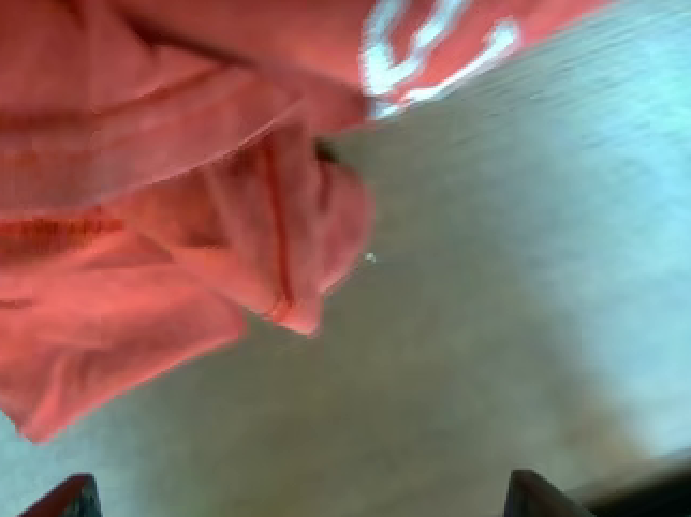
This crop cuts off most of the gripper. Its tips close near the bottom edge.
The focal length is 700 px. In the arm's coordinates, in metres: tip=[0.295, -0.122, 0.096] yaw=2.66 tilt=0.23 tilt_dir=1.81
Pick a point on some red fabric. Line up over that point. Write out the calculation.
Red fabric: at (123, 24)
Going straight down, the gripper lands at: (254, 211)
Gap right in the image ~ -0.023 m
Gap up in the image ~ 0.041 m
Image right, in the arm's axes = (cos(yaw), sin(yaw)) = (cos(2.66), sin(2.66)) = (-0.886, 0.463)
Image up, in the arm's axes = (-sin(yaw), cos(yaw)) = (-0.463, -0.886)
Move = gap right * image right + gap up * image up = -0.023 * (-0.886, 0.463) + 0.041 * (-0.463, -0.886) = (0.001, -0.047) m
Target = tip + move = (0.295, -0.122) + (0.001, -0.047) = (0.296, -0.169) m
Length of the move = sqrt(0.001**2 + (-0.047)**2) = 0.047 m
Lined up before moving (within 0.02 m)? 0.047 >= 0.02, so no
